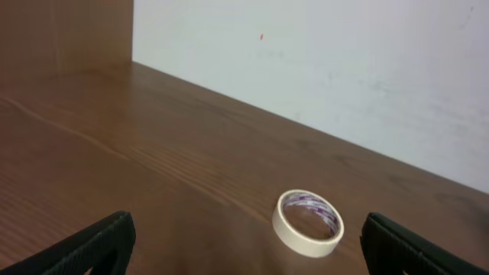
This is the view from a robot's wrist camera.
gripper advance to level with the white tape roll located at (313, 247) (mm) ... 134
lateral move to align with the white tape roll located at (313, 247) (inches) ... right: 3.1
